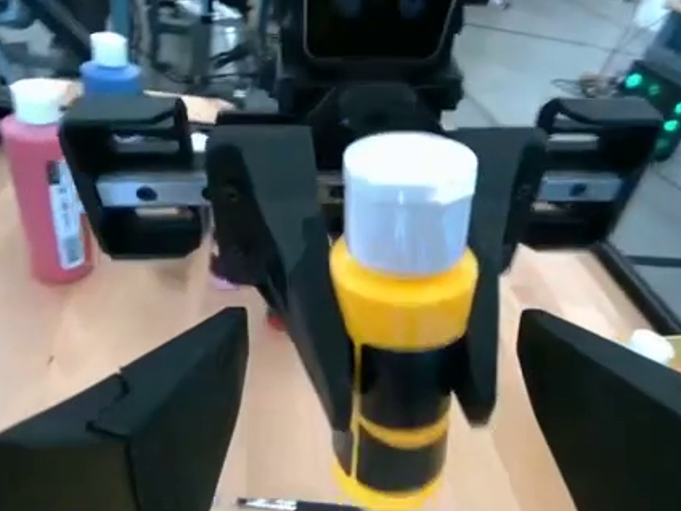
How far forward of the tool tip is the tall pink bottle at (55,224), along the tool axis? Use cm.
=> The gripper's remaining advance to be level with the tall pink bottle at (55,224) is 28.2 cm.
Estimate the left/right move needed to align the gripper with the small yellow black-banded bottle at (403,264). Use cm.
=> With respect to the gripper tips, the lateral displacement of the small yellow black-banded bottle at (403,264) is 0.2 cm to the right.
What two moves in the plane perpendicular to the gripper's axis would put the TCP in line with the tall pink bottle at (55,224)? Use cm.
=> The alignment correction needed for the tall pink bottle at (55,224) in the gripper's frame is 23.0 cm to the left and 7.2 cm down.
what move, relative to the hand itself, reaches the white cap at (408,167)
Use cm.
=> Your fingertips get to the white cap at (408,167) if you move the hand 0.3 cm to the right, 3.4 cm up and 0.2 cm forward.
